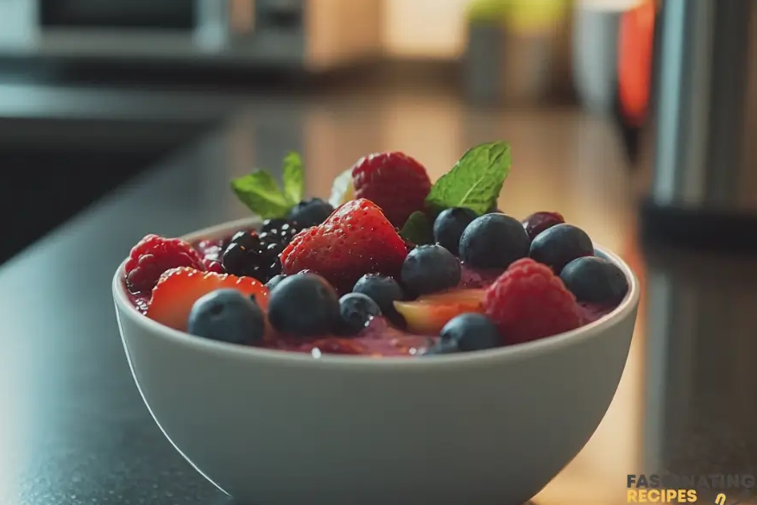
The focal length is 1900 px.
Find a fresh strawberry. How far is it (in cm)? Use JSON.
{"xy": [192, 292], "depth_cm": 45.1}
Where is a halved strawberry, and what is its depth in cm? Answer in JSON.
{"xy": [347, 246], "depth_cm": 46.4}
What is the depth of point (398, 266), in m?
0.470
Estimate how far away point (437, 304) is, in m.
0.446
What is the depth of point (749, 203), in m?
0.734
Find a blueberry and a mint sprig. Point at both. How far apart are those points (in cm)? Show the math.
Blueberry: at (227, 318), depth ≈ 42.8 cm
Mint sprig: at (463, 189), depth ≈ 49.7 cm
Offset across the image ≈ 6.9 cm
Depth offset = 49.7 - 42.8 = 6.9 cm
Straight-line distance = √(offset across the image² + depth offset²) = √(6.9² + 6.9²) = 9.8 cm
